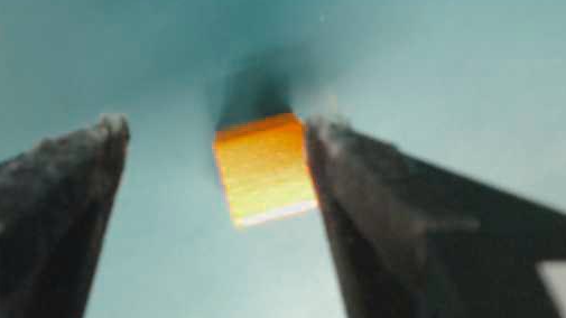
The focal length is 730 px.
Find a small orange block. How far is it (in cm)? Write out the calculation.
Location: (258, 153)
Opposite edges: (253, 122), (278, 218)
Apparent size = √((278 - 253)² + (218 - 122)²) = 99 px
Real size ≈ 2.9 cm
Depth = focal length × real size / apparent size = 730 × 2.9 / 99 = 21.4 cm
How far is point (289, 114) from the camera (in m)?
0.220
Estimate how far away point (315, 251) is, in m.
0.228
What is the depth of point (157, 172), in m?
0.227
